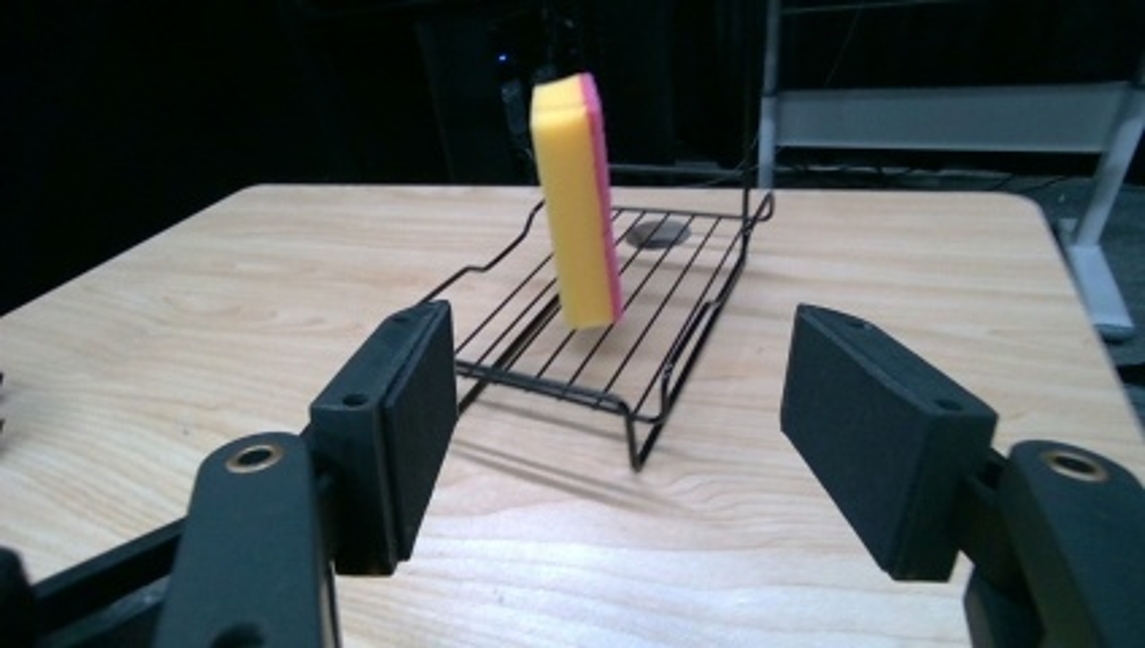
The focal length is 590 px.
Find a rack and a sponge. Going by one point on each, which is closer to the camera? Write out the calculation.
Rack: pixel (681, 249), depth ≈ 42.9 cm
Sponge: pixel (565, 120), depth ≈ 24.6 cm
Compare the depths: 24.6 < 42.9
Answer: sponge
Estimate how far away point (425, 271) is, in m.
0.465
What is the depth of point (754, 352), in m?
0.321
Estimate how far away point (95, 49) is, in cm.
108.3
